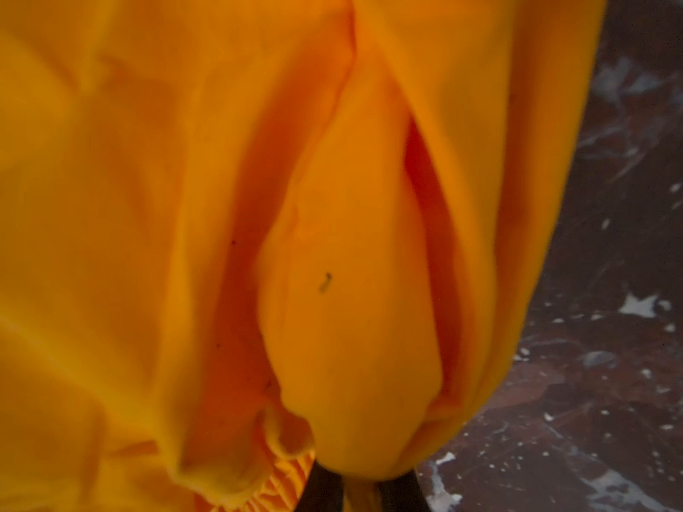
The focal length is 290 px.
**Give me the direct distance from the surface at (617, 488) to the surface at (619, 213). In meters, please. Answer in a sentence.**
The surface at (619, 213) lies at a distance from the surface at (617, 488) of about 0.129 meters.

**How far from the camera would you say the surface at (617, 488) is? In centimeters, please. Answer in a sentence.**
The surface at (617, 488) sits 12.6 centimeters from the camera.

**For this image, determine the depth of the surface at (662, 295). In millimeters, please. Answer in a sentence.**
Seen from the camera, the surface at (662, 295) lies at a depth of 90 millimeters.

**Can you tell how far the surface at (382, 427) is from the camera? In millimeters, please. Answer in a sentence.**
The depth of the surface at (382, 427) is 64 millimeters.

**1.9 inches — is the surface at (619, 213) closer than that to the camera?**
no

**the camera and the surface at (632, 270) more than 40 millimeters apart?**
yes

